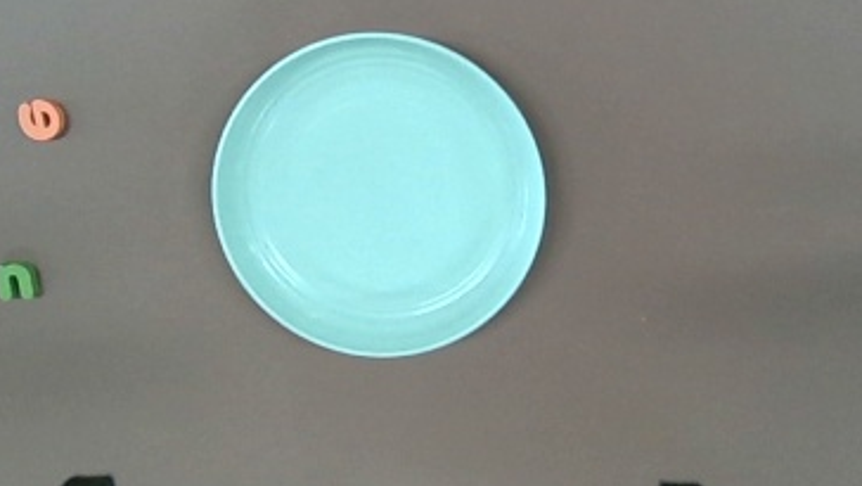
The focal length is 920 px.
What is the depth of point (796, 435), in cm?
58.6
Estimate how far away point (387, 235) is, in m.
0.566
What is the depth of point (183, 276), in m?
0.584
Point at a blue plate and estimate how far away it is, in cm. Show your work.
Pixel: (380, 176)
Edges: (261, 77), (495, 312)
Apparent size = √((495 - 261)² + (312 - 77)²) = 332 px
Actual size ≈ 19.8 cm
Depth = focal length · actual size / apparent size = 920 · 19.8 / 332 = 54.9 cm
